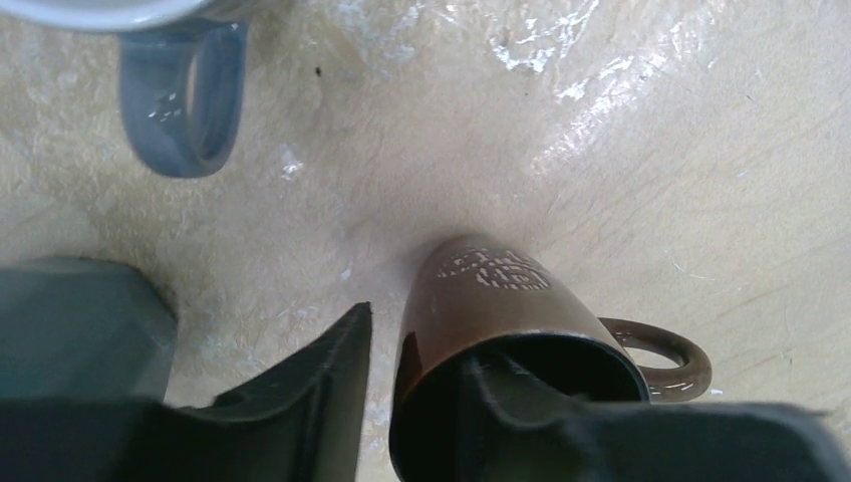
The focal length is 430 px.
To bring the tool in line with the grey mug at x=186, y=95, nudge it left.
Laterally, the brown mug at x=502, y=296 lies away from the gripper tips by 2.6 centimetres right.
